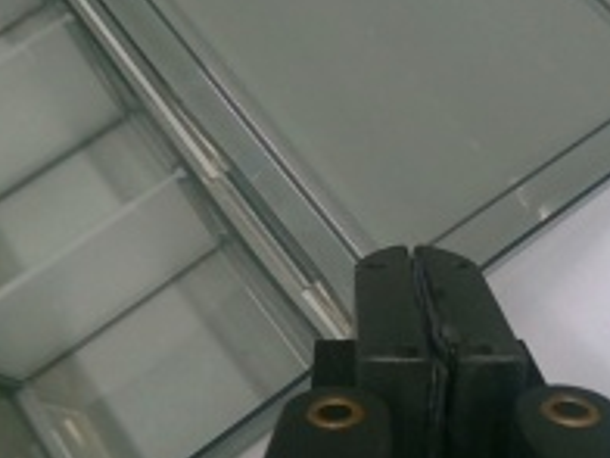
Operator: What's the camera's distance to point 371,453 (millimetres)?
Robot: Somewhere near 64mm.
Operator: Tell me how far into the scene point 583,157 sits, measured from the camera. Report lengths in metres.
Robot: Close to 0.180m.
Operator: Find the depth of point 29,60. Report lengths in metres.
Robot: Point 29,60 sits about 0.159m away.
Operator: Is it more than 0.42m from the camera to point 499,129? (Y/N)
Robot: N
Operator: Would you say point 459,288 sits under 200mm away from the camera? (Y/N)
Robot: Y
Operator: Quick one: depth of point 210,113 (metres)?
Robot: Estimated at 0.192m.
